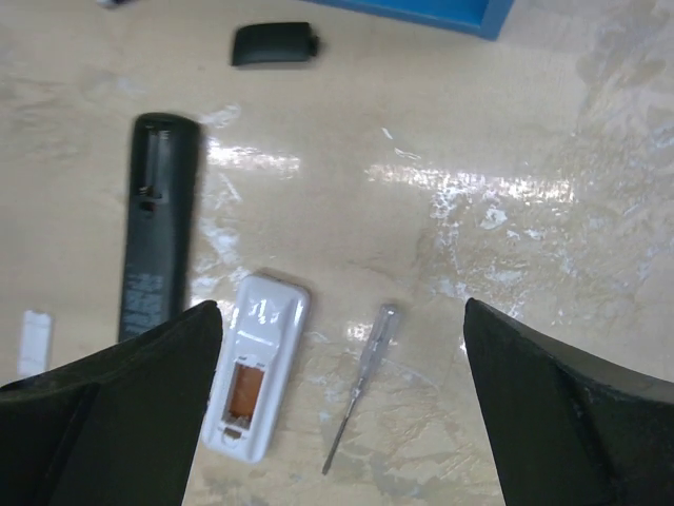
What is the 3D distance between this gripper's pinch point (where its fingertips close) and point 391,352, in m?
0.147

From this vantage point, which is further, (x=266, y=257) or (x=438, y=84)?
(x=266, y=257)

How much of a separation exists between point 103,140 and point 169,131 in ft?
0.221

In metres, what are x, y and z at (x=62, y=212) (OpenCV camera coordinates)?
(-0.218, -0.036, 0.316)

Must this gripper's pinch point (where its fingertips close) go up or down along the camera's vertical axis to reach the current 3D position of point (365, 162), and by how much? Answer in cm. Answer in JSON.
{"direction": "up", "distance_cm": 8.2}

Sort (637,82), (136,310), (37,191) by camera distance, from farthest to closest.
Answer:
(37,191) > (136,310) > (637,82)

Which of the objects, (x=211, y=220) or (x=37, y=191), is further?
(x=37, y=191)

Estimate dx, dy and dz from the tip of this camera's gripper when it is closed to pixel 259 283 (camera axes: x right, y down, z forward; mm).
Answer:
(-56, -2, 128)

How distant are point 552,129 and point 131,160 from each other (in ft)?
0.919

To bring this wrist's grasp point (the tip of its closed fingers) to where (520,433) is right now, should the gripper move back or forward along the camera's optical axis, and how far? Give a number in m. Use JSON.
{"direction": "back", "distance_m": 0.049}

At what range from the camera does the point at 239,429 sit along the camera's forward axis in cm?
28.5

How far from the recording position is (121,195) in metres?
0.307

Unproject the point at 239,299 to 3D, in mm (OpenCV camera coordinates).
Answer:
(-71, 27, 280)

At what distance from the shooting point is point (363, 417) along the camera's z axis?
29.2cm

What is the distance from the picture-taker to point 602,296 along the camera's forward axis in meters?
0.260

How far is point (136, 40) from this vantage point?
0.965 ft

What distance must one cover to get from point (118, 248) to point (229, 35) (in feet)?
0.572

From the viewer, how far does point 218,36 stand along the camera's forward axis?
0.933 feet

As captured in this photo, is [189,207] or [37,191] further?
[37,191]

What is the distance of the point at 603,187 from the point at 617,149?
24mm

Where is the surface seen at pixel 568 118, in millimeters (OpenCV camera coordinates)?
(138, -87, 254)

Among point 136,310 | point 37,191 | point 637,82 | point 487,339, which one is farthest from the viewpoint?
point 37,191

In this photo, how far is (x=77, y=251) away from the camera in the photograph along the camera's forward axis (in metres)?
0.317

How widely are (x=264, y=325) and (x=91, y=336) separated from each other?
15.4 centimetres

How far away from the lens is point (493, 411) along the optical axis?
0.390 ft

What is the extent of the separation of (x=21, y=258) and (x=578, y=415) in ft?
1.286

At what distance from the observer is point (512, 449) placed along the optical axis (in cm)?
10.5
